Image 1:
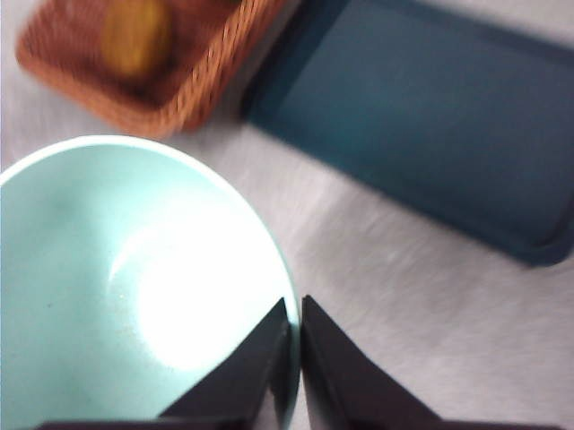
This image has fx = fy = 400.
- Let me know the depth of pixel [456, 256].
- Somewhere near 27.7 centimetres.
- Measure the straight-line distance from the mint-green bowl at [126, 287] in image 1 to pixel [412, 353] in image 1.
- Estimated: 18.8 centimetres.
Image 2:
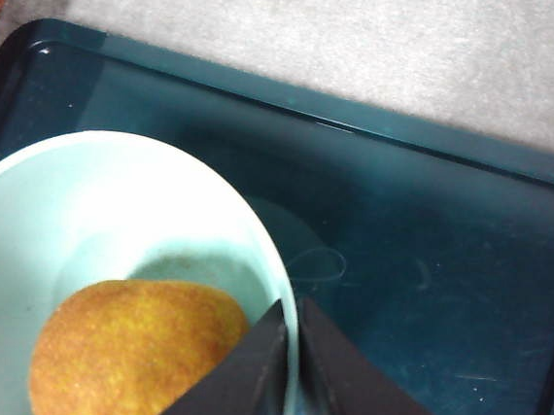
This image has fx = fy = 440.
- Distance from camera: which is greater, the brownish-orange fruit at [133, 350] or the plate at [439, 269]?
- The plate is the more distant one.
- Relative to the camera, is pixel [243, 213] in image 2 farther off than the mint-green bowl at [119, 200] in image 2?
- no
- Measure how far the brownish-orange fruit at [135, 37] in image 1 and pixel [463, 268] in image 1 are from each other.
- roughly 30.7 centimetres
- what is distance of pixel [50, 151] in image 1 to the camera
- Looks like 12.5 centimetres.
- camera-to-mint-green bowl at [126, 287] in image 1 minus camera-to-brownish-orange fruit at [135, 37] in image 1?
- Close to -16.0 centimetres.
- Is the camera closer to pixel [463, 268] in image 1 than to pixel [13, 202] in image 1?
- no
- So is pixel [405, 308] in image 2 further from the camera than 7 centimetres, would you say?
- yes
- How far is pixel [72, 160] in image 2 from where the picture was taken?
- I'd estimate 12.7 centimetres.
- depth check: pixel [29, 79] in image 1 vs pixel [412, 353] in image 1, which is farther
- I think pixel [29, 79] in image 1.
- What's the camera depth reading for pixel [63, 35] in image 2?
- Maybe 20.0 centimetres.
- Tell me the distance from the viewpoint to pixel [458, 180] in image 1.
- Its depth is about 28.6 centimetres.
